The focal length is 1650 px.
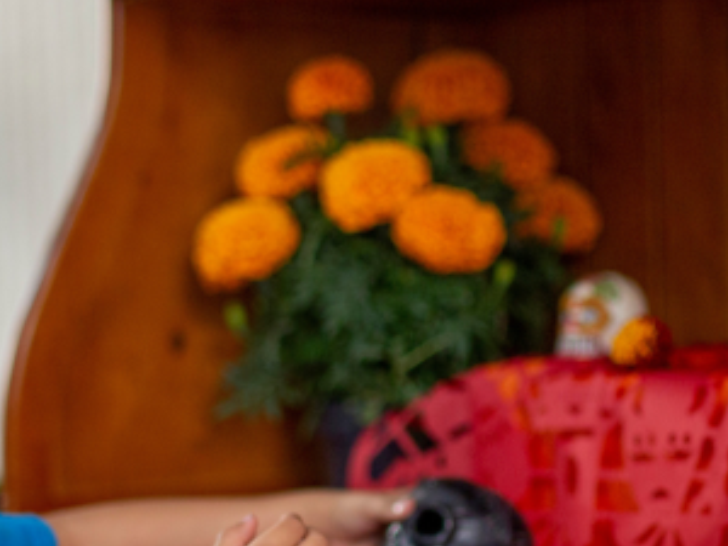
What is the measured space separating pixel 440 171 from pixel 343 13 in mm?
179

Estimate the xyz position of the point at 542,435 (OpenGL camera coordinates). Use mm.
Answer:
(126, -116, -1194)

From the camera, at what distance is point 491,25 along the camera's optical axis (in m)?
1.50

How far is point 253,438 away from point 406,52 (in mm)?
362

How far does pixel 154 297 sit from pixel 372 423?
0.69 ft

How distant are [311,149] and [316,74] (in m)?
0.06

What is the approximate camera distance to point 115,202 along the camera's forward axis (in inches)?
51.6

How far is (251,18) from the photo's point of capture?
4.52ft

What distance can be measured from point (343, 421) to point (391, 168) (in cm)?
20

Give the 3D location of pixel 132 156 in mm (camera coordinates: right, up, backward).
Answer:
(-185, 94, -1316)

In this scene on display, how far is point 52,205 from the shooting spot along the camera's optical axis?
1934 millimetres

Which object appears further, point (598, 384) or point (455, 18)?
point (455, 18)

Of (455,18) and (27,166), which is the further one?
(27,166)

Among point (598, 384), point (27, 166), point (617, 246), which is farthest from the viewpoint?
point (27, 166)

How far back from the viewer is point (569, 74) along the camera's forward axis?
4.78 feet

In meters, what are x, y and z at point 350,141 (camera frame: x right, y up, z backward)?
(-0.01, 0.11, -1.38)

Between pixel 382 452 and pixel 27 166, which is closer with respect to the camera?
pixel 382 452

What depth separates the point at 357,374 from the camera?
130cm

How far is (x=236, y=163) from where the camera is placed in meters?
1.38

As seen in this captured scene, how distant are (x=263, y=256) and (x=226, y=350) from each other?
126 mm

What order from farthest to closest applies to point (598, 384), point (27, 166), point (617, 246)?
point (27, 166) → point (617, 246) → point (598, 384)

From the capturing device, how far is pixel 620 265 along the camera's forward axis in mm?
1432

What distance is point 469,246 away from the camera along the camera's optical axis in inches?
50.1
